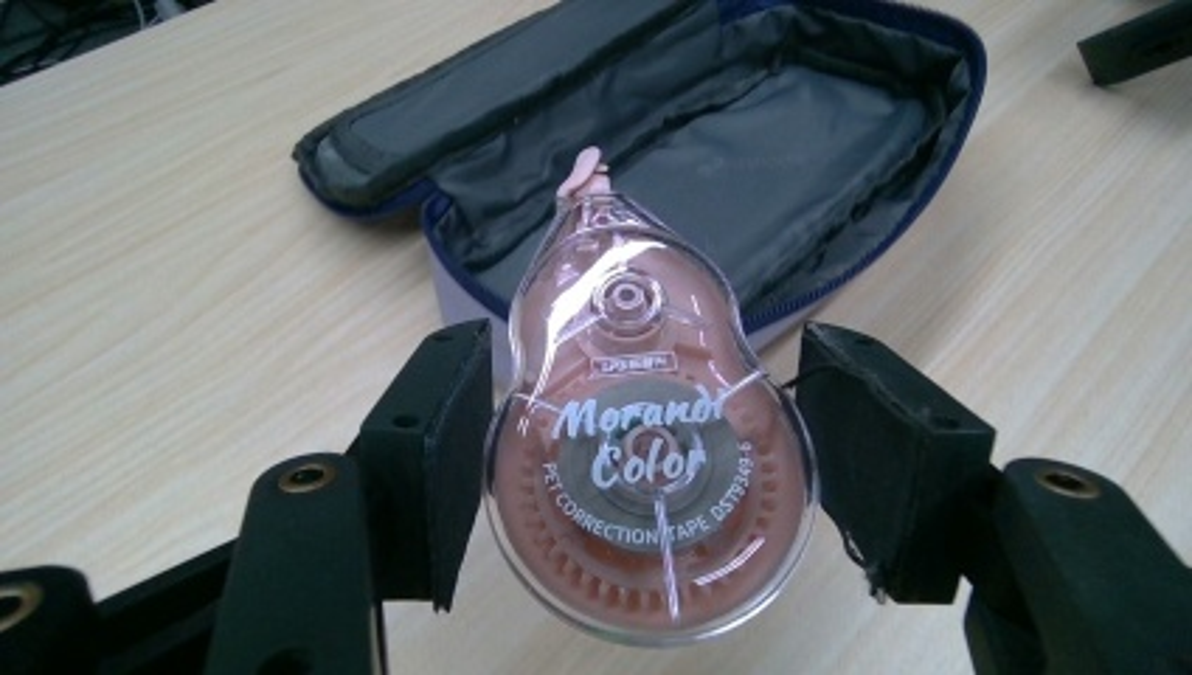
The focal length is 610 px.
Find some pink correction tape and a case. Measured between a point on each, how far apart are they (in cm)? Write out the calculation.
Pink correction tape: at (650, 485), depth ≈ 7.8 cm
Case: at (777, 113), depth ≈ 27.7 cm
Difference in the image plane ≈ 14.2 cm
Depth difference = 27.7 - 7.8 = 19.9 cm
Distance = √(difference in the image plane² + depth difference²) = √(14.2² + 19.9²) = 24.4 cm
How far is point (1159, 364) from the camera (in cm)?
20.1
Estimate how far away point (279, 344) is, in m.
0.228
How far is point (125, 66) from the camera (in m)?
0.351
